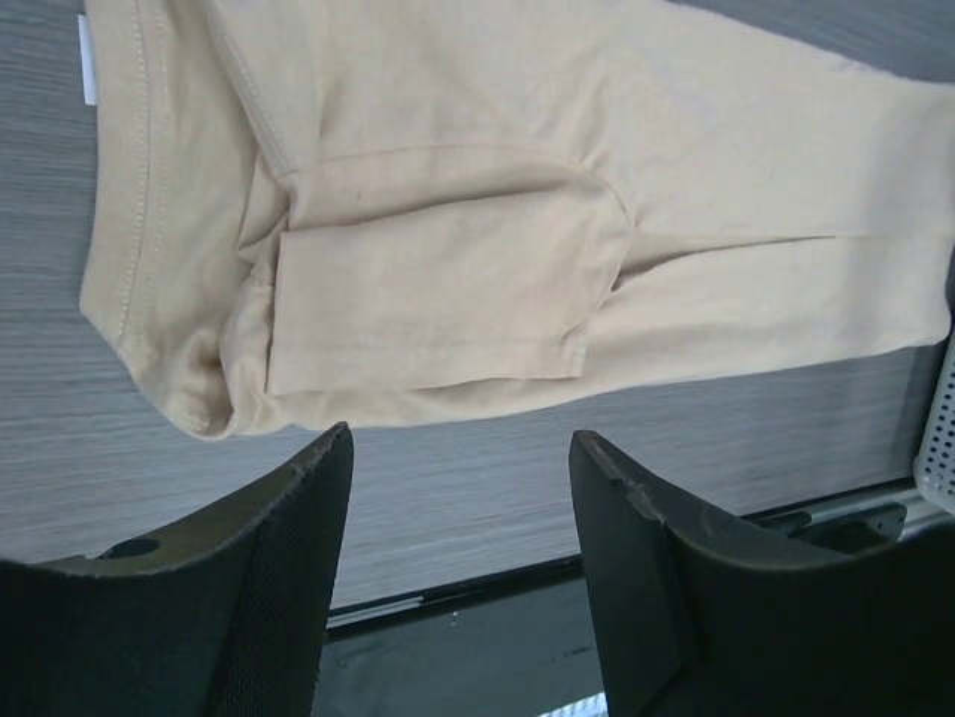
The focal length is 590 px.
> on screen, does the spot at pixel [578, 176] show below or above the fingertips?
above
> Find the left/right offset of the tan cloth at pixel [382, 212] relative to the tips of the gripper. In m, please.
left 0.041 metres
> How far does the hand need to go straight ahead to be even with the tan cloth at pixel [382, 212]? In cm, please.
around 15.2 centimetres
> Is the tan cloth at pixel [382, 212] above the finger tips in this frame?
yes
